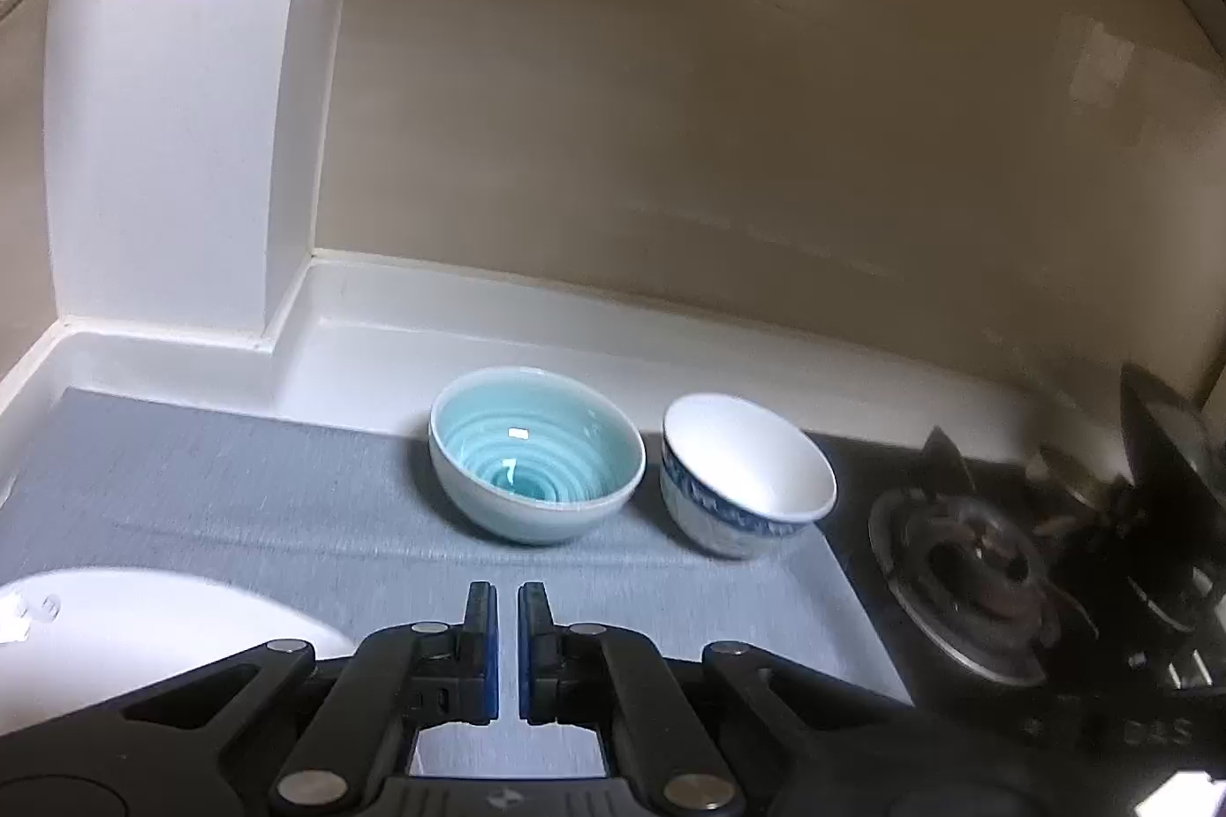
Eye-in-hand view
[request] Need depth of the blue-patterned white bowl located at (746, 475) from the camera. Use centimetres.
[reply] 41.8
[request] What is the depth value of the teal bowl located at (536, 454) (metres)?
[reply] 0.398
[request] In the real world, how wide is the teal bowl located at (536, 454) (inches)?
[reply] 4.7
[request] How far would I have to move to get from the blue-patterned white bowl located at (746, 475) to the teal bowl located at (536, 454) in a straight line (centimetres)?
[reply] 14.3
